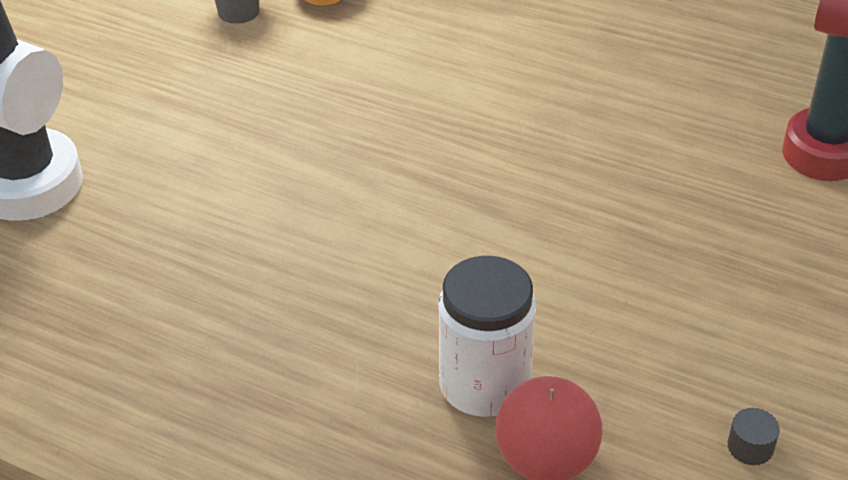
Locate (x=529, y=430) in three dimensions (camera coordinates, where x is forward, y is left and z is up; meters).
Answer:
(0.959, -0.077, -0.139)

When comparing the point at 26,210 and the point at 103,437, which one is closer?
the point at 103,437

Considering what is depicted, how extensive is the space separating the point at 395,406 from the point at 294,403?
0.268ft

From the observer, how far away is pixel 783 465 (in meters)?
1.013

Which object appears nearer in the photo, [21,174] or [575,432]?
[575,432]

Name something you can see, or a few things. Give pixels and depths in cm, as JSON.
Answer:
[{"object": "cap", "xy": [753, 436], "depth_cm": 100.0}]

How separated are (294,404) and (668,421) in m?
0.299

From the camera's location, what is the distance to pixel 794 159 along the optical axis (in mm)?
1244

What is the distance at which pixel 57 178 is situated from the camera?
1209 mm

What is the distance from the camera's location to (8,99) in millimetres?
1121

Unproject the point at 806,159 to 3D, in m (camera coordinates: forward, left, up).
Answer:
(1.232, -0.358, 0.075)

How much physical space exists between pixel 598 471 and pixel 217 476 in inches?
11.54

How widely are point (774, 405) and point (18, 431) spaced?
604mm

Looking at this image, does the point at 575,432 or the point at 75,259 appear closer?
the point at 575,432

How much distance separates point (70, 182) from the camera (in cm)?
122.4

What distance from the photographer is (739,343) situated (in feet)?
3.614

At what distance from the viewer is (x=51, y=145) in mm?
1241

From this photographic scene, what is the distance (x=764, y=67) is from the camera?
4.494ft
